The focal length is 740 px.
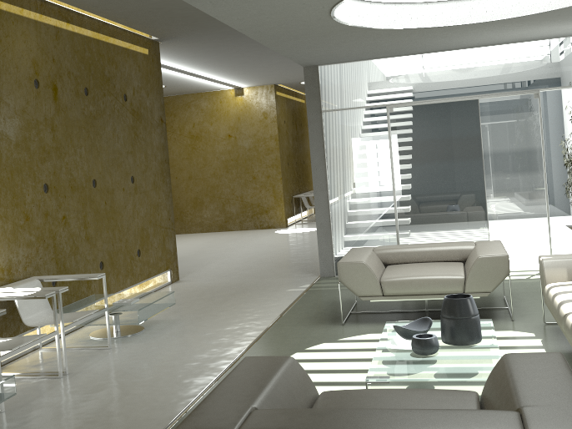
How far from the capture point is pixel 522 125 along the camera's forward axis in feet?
29.1

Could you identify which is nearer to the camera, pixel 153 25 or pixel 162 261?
pixel 153 25

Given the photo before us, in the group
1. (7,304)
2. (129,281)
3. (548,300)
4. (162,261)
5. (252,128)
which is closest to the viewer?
(548,300)

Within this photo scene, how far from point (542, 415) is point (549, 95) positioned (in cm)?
1304

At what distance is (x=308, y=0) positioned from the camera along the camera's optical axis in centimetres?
548

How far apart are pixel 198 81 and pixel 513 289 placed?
8.97m

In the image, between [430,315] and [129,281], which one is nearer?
[430,315]

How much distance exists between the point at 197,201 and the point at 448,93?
368 inches

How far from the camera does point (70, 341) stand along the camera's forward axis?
6.92 meters

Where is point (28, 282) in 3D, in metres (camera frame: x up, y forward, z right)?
(-0.58, 6.31, -2.21)

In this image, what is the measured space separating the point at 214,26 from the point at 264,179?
791cm

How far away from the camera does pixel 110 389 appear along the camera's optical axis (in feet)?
17.4

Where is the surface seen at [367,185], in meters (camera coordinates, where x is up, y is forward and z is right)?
(0.36, 9.35, 1.02)

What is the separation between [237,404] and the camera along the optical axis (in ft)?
9.66

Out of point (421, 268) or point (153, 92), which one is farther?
point (153, 92)

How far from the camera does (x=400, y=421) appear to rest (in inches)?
103

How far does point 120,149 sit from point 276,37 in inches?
104

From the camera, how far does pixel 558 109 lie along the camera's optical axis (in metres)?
14.6

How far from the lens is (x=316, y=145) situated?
9.44m

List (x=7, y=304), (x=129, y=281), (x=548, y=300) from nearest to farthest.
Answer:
(x=548, y=300) < (x=7, y=304) < (x=129, y=281)

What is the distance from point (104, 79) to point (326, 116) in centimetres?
281

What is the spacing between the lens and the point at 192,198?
57.1ft

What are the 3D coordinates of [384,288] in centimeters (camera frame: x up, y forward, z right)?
(-65, 663, 87)
